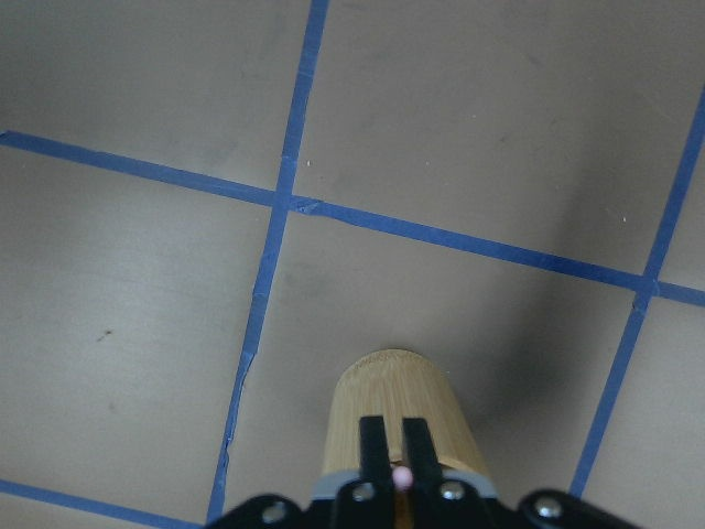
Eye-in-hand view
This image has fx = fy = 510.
1. Are the camera and the spot at (540, 485) separated by more than 200 mm? Return a boolean.
True
2. Are the camera and the spot at (112, 190) separated by more than 200 mm? Return a boolean.
True
3. Are the camera and the spot at (232, 243) separated by more than 700 mm? Return a boolean.
False
4. Are the camera and the spot at (114, 33) separated by more than 200 mm? Return a boolean.
True
5. Are the camera and the spot at (316, 84) separated by more than 200 mm? Return a boolean.
True
